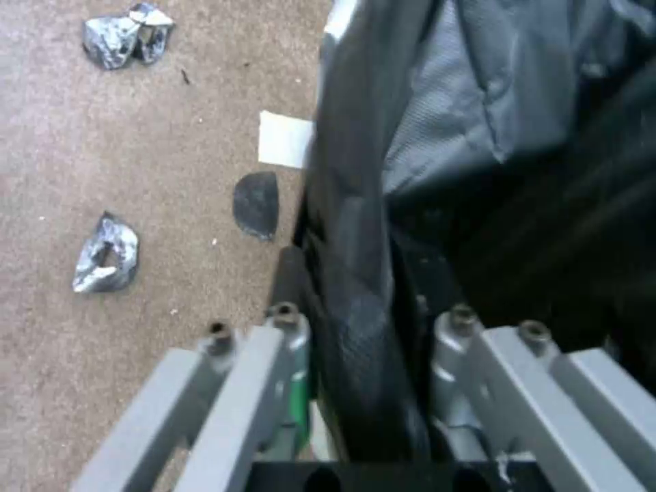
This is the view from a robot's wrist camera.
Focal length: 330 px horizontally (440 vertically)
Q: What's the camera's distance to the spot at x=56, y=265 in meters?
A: 0.309 metres.
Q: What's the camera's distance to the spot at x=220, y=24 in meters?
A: 0.417 metres.
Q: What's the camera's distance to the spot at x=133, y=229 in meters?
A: 0.334 metres.
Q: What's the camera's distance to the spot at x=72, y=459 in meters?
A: 0.280 metres.
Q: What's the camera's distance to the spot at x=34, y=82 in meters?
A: 0.342 metres.
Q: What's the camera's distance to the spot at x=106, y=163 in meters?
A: 0.342 metres.
